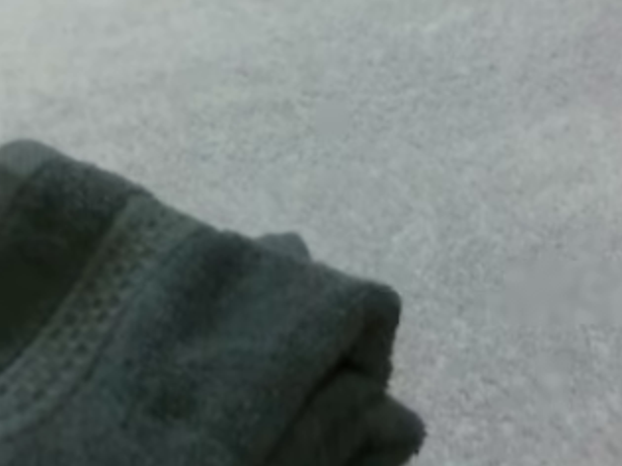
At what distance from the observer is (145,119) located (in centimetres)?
54.7

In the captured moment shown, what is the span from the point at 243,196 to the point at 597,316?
0.517 ft

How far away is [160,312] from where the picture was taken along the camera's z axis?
1.179 feet

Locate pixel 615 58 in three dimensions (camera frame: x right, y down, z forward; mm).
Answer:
(133, -77, 525)

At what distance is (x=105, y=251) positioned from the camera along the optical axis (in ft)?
1.252

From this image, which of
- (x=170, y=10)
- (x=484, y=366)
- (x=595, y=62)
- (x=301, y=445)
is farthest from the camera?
(x=170, y=10)

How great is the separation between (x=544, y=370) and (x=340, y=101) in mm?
178

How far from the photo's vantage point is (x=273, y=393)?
12.95 inches

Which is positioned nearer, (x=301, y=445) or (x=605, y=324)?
(x=301, y=445)

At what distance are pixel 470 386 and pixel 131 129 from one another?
0.702 ft

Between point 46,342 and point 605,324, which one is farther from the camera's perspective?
point 605,324

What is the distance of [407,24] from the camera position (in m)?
0.568

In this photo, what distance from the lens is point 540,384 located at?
0.403 metres

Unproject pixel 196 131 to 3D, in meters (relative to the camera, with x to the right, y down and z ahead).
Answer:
(-0.050, -0.044, 0.536)

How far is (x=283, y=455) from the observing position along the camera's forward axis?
32.7 centimetres

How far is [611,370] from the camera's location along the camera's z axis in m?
0.402

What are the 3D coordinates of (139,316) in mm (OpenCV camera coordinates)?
(-51, 25, 362)

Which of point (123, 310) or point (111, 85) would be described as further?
point (111, 85)

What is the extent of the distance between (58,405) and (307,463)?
0.257 feet

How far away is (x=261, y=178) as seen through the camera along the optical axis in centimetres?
50.5

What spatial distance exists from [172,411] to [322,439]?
0.042 metres

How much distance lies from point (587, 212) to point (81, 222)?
0.631 feet

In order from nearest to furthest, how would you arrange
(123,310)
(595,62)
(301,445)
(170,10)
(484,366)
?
(301,445)
(123,310)
(484,366)
(595,62)
(170,10)
